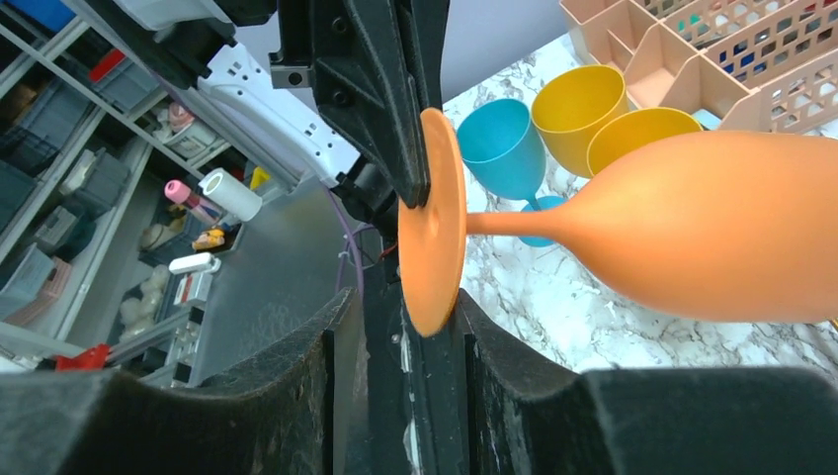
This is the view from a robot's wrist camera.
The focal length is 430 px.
How wide does the blue cup at x=513, y=180 measure? Reply in plain English.
About 7.1 cm across.
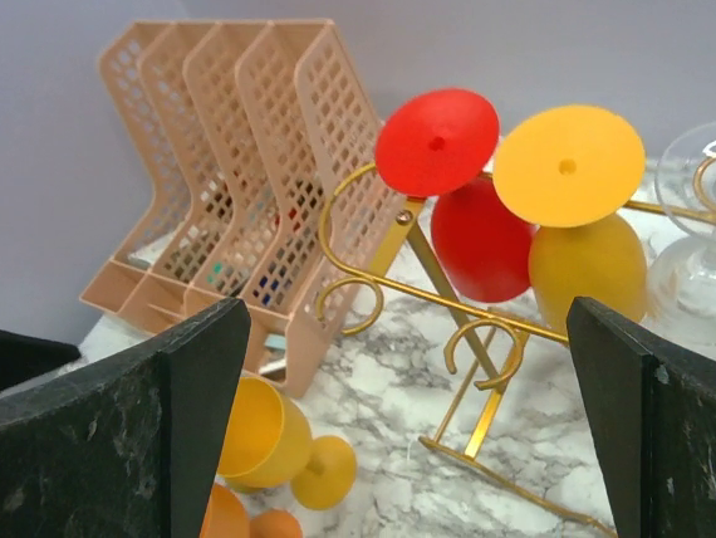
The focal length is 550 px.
How wide does the red disc at x=439, y=136 measure? Reply in plain English.
About 7.4 cm across.
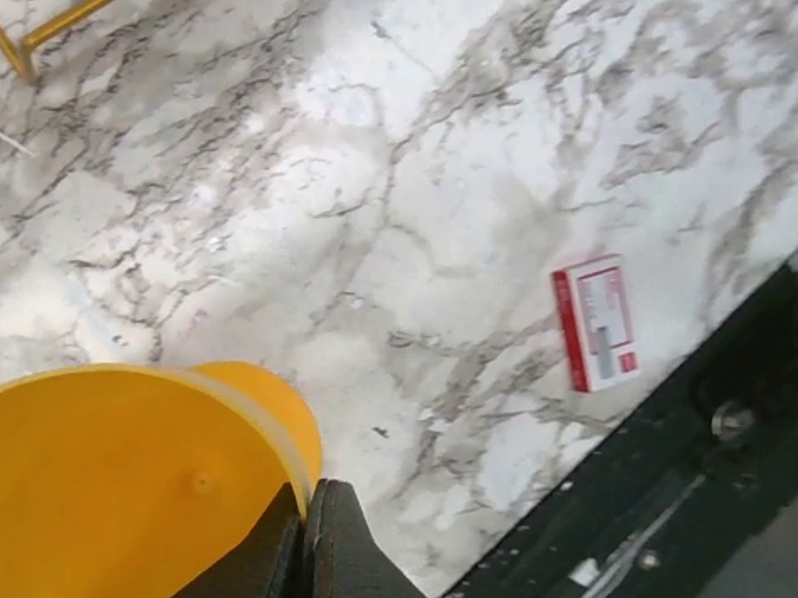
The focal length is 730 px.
How wide does the small red-and-white card at x=590, y=291 measure? Reply in plain English.
About 3.9 cm across.
